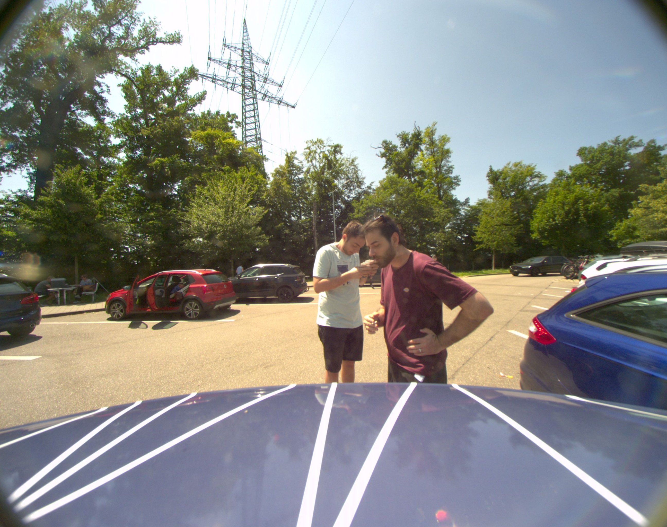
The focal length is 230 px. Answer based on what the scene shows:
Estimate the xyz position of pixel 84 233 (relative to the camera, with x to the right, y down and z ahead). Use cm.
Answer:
(-1262, -163, 1181)

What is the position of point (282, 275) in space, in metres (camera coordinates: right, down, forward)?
(-2.14, 0.41, 9.61)

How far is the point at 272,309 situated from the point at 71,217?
11555 millimetres

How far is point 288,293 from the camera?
9.51 m

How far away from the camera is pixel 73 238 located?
12077 millimetres

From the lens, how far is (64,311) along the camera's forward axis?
9.00 meters

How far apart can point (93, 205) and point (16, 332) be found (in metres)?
10.7

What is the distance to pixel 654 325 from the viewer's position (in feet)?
4.08

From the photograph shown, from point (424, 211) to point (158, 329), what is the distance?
27888mm

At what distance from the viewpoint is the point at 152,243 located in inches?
810

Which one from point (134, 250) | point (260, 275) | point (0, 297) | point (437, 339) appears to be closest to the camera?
point (437, 339)

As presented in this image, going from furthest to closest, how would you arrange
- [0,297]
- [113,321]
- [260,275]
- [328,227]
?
[328,227] > [260,275] > [113,321] > [0,297]

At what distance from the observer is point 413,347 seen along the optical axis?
1.16 metres

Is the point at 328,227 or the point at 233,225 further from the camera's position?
the point at 328,227

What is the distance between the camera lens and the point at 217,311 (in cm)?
709

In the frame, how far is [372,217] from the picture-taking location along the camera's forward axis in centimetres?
2774

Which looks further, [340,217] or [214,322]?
[340,217]

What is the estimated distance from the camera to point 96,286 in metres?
10.9

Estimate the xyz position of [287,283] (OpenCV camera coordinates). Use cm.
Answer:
(-191, 72, 947)

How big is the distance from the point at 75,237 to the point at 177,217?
34.3 feet

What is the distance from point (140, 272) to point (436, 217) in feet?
97.8

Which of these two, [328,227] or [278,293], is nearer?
[278,293]

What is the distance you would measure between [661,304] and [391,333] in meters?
1.52
